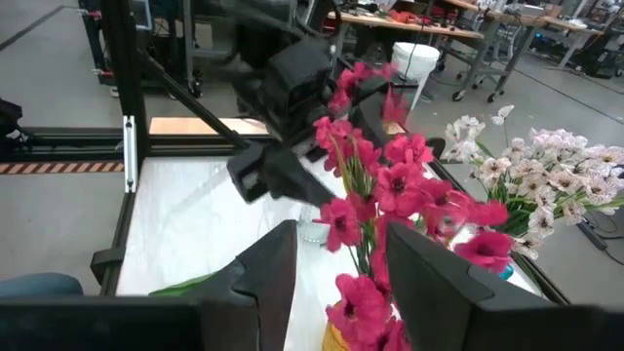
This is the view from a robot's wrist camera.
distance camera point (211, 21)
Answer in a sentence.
It's about 3.18 m away.
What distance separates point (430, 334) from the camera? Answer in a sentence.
Point (430, 334) sits about 0.07 m away.
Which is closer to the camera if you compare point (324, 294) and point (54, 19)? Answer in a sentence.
Pretty sure it's point (324, 294).
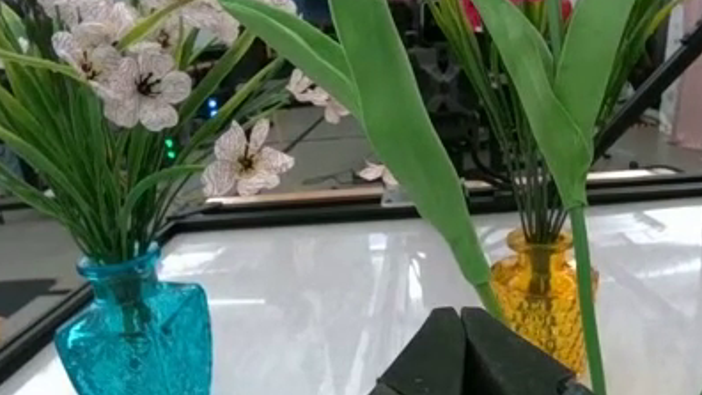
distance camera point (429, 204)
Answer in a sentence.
It's about 0.15 m away.
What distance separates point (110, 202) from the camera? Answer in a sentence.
Point (110, 202) sits about 0.32 m away.
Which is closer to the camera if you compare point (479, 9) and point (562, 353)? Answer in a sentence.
Pretty sure it's point (479, 9).
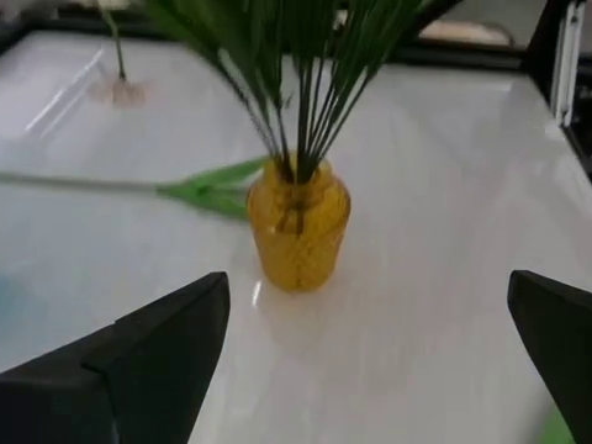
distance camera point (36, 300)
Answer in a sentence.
It's about 0.32 m away.
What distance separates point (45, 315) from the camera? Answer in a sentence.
Point (45, 315) sits about 0.31 m away.
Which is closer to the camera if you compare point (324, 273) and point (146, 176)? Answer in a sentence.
Pretty sure it's point (324, 273).
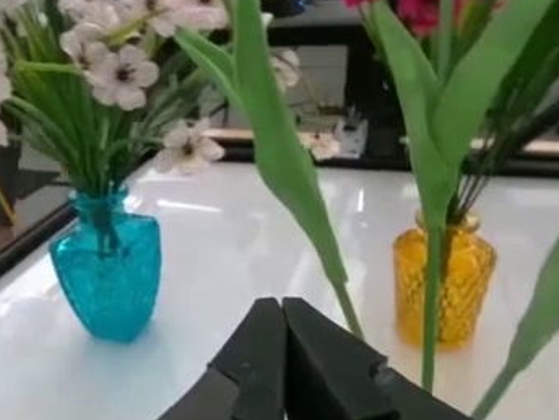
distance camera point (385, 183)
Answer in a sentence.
It's about 0.75 m away.
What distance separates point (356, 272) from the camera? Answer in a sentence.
Point (356, 272) sits about 0.53 m away.
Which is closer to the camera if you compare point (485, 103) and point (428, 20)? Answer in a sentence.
Pretty sure it's point (485, 103).
